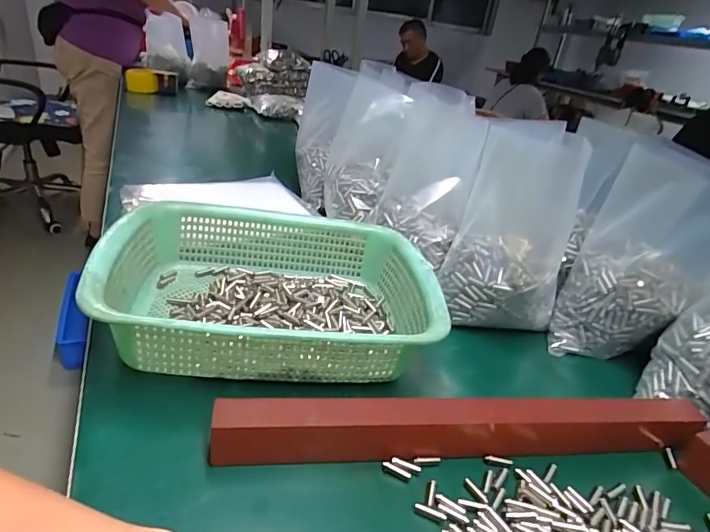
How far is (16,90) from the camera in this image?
2.043 metres

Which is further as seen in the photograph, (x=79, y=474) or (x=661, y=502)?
(x=661, y=502)

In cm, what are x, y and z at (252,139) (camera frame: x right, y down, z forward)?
(-33.3, -40.9, 148.9)

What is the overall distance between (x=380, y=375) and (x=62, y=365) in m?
1.375

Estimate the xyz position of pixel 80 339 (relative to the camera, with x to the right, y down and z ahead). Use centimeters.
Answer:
(-81.6, 21.9, 136.4)

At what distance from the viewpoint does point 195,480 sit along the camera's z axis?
299mm

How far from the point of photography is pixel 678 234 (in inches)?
16.68

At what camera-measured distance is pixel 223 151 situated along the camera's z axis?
1.540 m

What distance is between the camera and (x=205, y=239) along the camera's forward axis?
0.511 metres

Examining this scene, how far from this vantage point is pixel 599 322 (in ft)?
1.589

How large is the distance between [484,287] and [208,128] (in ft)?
3.995

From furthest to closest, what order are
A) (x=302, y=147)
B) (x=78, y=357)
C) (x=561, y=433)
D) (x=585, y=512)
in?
(x=78, y=357) → (x=302, y=147) → (x=561, y=433) → (x=585, y=512)

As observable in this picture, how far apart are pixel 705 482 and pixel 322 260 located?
40.1cm

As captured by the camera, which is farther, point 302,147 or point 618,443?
point 302,147

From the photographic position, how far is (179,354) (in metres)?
0.351

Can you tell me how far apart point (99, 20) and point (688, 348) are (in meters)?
1.983

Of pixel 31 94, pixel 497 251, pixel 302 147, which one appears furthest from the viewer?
pixel 31 94

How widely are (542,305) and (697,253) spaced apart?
14.8cm

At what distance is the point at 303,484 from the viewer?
31.3 centimetres

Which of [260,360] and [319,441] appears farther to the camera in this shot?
[260,360]

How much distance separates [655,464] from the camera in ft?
1.256

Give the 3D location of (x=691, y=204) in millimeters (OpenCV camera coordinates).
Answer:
(300, -55, 409)

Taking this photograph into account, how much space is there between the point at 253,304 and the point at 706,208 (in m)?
0.420
